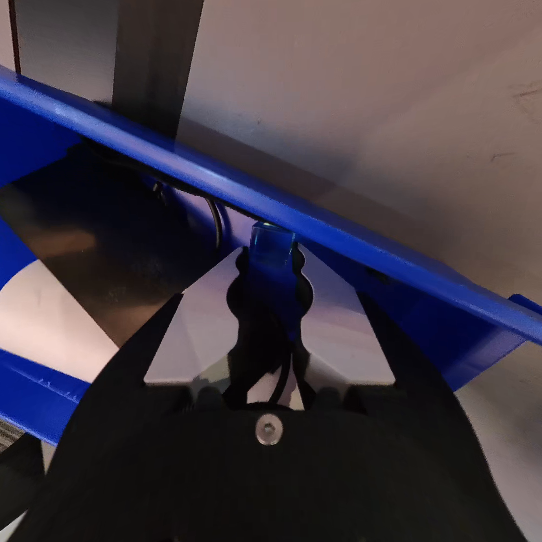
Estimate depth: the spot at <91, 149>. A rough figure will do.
Somewhere near 14 centimetres.
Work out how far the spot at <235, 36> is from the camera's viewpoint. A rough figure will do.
I'd estimate 12 centimetres.
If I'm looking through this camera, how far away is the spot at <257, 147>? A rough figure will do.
About 14 centimetres from the camera.
